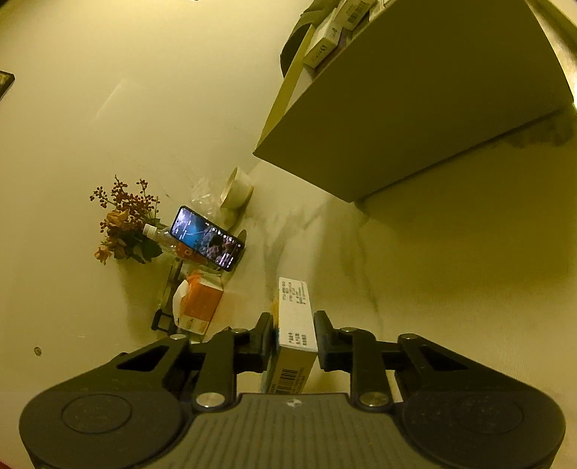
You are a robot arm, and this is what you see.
(1) i need the depth for the point at [362, 19]
[A] 39 cm [B] 26 cm
Solution: [B] 26 cm
(2) What's the depth to the point at [77, 273]?
[A] 16 cm [B] 70 cm [C] 146 cm [D] 33 cm
Solution: [B] 70 cm
(3) Give the depth of the point at [72, 117] relative to the camera.
[A] 292 cm [B] 187 cm [C] 76 cm [D] 119 cm
Solution: [C] 76 cm
(4) Measure how far the point at [91, 130] and the point at [72, 117] are from each other.
[A] 12 cm [B] 26 cm
Solution: [A] 12 cm
(5) What's the distance to the point at [399, 241] from the camera position?
[A] 21 cm [B] 10 cm [C] 43 cm
Solution: [A] 21 cm
(6) Is the point at [280, 192] at less than 100 cm from the camera?
[A] No [B] Yes
Solution: [B] Yes
(7) how much behind the point at [490, 450] is the point at [91, 130]
[A] 153 cm [B] 215 cm [C] 108 cm [D] 77 cm
Solution: [D] 77 cm
(8) Distance between the point at [280, 192] and the point at [362, 19] please
[A] 33 cm [B] 48 cm
Solution: [A] 33 cm
